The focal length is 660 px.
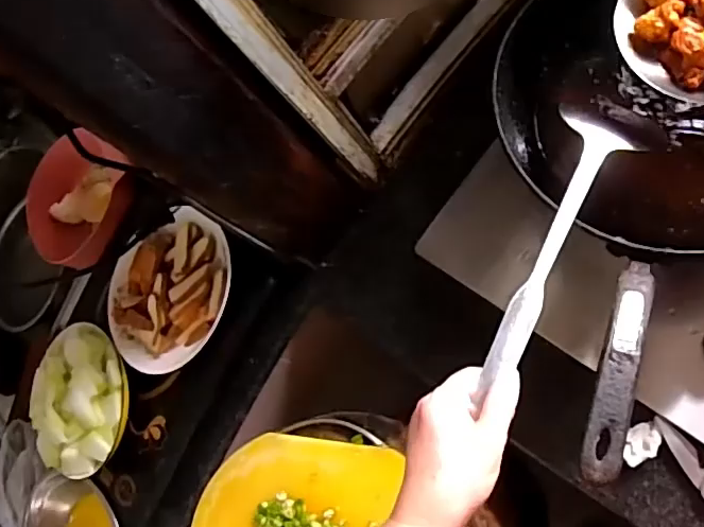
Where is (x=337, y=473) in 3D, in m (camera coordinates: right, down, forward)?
(-0.023, 0.223, 0.691)

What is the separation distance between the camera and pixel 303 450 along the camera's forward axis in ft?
2.330

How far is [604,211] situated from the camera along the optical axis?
0.558 metres

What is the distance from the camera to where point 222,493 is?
737mm

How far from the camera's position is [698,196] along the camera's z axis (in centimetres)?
52.4

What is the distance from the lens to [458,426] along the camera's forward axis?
391 mm

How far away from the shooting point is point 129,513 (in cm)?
73.6

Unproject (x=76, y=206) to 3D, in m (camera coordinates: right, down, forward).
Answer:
(-0.432, -0.103, 0.946)

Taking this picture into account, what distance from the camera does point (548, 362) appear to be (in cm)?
96.1

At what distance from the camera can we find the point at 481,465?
369 mm

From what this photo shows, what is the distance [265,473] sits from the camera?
2.361 feet
